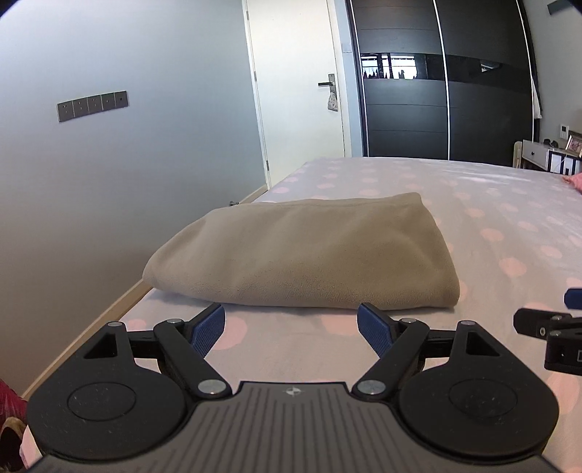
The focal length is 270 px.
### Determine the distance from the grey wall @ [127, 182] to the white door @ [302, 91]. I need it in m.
1.77 m

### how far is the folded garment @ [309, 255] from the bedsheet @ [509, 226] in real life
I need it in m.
0.61 m

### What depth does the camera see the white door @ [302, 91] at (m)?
2.25 m

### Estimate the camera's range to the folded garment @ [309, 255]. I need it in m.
0.38 m

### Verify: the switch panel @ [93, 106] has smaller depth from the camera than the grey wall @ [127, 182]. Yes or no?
yes

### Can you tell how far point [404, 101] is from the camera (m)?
2.03 m

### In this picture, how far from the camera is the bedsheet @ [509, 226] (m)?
0.58 m

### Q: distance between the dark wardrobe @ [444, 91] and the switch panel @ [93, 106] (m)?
2.53 m

